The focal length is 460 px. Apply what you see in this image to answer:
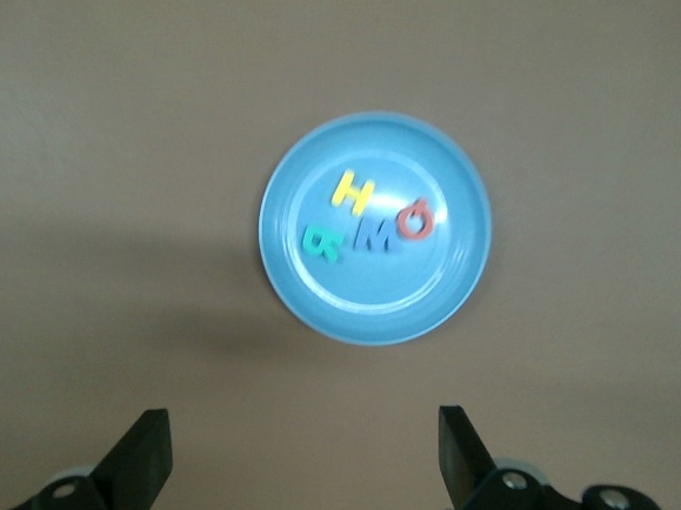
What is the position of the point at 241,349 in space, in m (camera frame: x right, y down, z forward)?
(-0.090, 0.086, 0.417)

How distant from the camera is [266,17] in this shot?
0.40 metres

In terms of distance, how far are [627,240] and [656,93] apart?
13.5 centimetres

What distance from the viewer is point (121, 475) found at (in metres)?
0.12

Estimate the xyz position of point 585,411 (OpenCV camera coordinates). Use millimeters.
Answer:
(227, 146, 424)

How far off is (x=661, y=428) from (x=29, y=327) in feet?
1.95

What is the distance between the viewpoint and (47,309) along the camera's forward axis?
0.41m

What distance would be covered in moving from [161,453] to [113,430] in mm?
335

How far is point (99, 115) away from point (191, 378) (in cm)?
25.3

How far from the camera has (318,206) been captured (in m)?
0.41

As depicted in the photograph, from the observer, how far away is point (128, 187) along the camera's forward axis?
0.41 metres

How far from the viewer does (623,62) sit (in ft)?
1.33

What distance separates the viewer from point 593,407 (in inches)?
16.68

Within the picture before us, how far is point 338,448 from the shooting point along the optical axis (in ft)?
1.39

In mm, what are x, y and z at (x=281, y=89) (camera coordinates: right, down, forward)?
(-53, -148, 405)

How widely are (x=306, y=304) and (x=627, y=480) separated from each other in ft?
1.12

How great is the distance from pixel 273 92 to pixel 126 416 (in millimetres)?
327

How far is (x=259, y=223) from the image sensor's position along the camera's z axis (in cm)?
38.7
